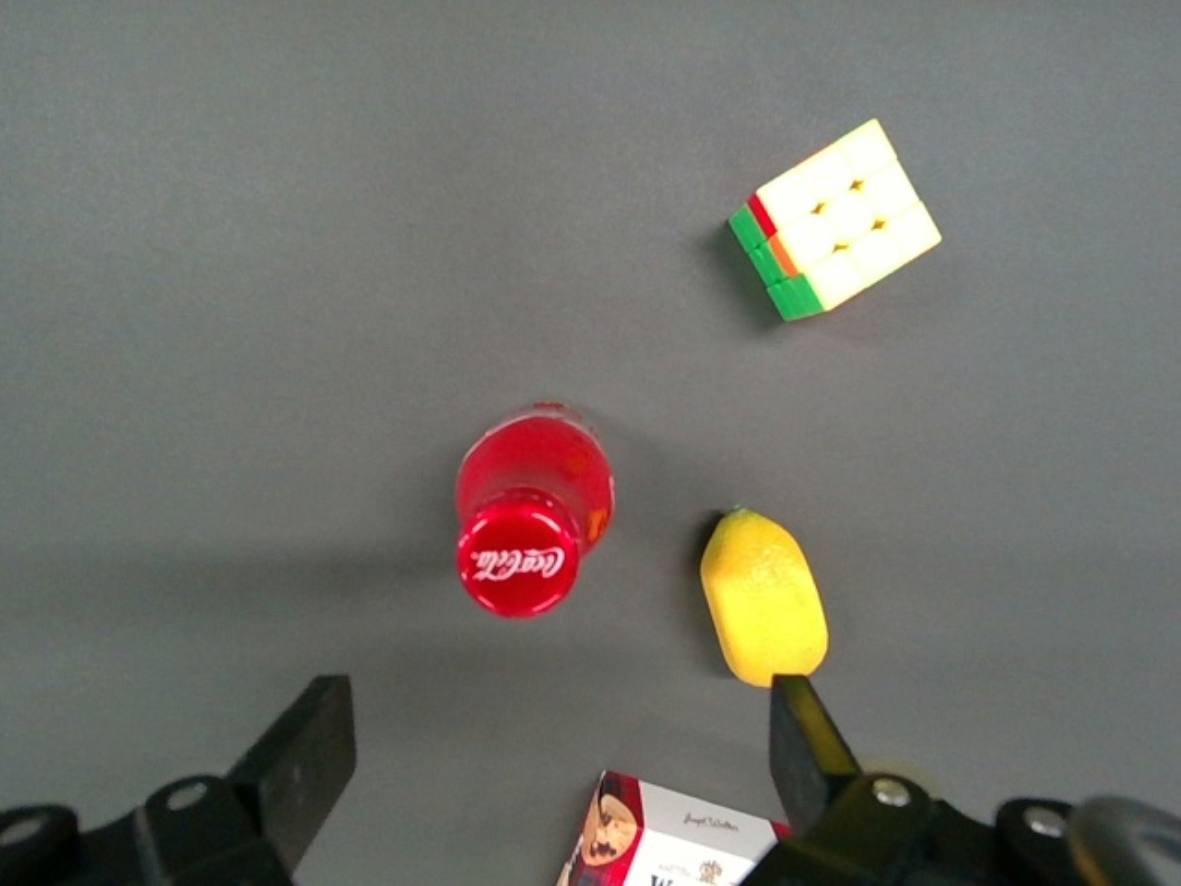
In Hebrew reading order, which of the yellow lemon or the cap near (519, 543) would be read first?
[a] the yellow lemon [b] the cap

a

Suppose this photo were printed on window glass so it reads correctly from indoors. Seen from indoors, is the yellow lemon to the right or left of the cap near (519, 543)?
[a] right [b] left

a

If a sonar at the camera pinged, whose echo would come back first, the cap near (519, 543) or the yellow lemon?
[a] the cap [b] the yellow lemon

a

